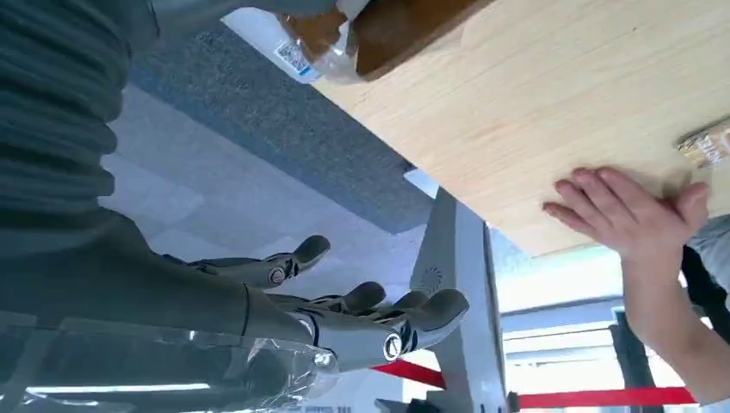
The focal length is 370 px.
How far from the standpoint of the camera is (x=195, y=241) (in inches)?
91.54

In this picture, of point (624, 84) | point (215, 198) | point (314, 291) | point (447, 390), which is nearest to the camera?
point (624, 84)

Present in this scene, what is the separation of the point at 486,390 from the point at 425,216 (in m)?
0.952

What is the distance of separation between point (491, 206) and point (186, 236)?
7.281 feet

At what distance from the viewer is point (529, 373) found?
13.238 feet

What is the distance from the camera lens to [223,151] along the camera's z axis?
156.3 cm

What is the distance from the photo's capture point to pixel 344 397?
125.66 inches

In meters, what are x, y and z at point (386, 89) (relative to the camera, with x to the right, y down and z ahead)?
(0.016, -0.098, 0.303)

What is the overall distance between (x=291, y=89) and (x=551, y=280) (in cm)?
219.2

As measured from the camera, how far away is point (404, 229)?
6.712ft

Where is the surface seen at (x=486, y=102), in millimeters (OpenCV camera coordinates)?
(101, -89, 310)

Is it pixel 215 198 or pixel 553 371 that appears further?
pixel 553 371

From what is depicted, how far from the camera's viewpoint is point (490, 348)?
1.232 metres

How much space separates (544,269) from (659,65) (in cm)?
238.4

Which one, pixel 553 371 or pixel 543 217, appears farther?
pixel 553 371

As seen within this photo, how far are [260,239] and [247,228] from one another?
148 mm

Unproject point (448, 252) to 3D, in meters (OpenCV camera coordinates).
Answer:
(0.286, 0.149, 1.287)

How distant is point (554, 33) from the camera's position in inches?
10.05

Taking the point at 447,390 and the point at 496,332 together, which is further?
the point at 496,332

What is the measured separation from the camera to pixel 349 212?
192.3cm

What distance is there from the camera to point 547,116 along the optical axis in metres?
0.320

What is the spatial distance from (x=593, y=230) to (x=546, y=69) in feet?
0.763

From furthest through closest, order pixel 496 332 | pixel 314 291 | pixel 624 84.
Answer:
pixel 314 291 > pixel 496 332 > pixel 624 84
